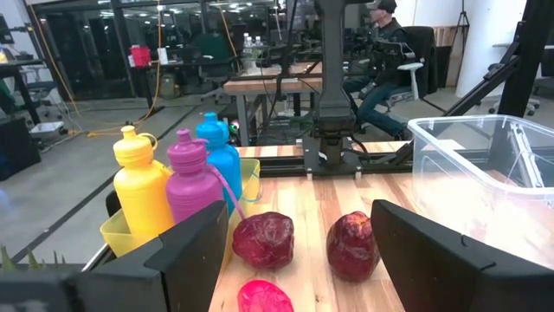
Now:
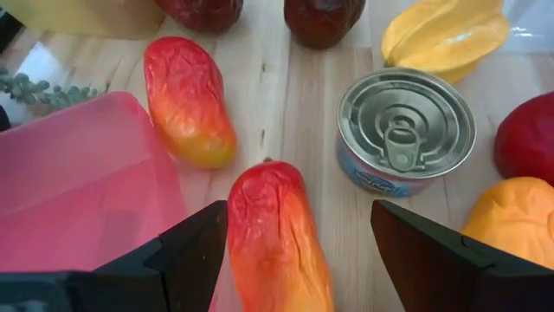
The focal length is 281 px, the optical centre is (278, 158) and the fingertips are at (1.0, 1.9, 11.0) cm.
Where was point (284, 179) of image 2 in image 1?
out of view
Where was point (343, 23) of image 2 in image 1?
[372, 266]
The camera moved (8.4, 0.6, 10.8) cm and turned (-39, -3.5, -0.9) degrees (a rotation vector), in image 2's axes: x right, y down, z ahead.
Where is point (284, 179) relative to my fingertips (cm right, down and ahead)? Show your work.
Same point in image 1: out of view, so can't triangulate
Depth ≈ 16.4 cm
Right of the camera = (x − centre x) × depth / focal length = (284 − 278) × 16.4 / 281 = 0.4 cm
Down from the camera = (y − centre y) × depth / focal length = (179 − 158) × 16.4 / 281 = 1.2 cm
Offset = (right, down, depth) − fingertips = (0.4, 1.2, 16.4) − (1.0, 1.9, 11.0) = (-0.6, -0.7, 5.4) cm
Is that point where the fingertips would close? no
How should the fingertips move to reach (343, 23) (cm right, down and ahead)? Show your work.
Same point in image 1: (372, 266)
Lens distortion: small
Without the rotation = (372, 266) rotated by (39, 3.5, 0.9) degrees = (390, 69)
Shift in x = 390 − 343 = 47 px
Pixels from centre = 390 − 278 = 112 px
Depth = (focal length × move right − pixels from centre × move ahead) / shift = (281 × 8.4 − 112 × 10.8) / 47 = (2360.4 − 1209.6) / 47 = 1150.8 / 47 = 24.5 cm
Right of the camera = (x − centre x) × depth / focal length = (343 − 278) × 24.5 / 281 = 5.7 cm
Down from the camera = (y − centre y) × depth / focal length = (23 − 158) × 24.5 / 281 = -11.8 cm
Offset = (right, down, depth) − fingertips = (5.7, -11.8, 24.5) − (1.0, 1.9, 11.0) = (4.7, -13.7, 13.5) cm
Is that point where the fingertips would close? no
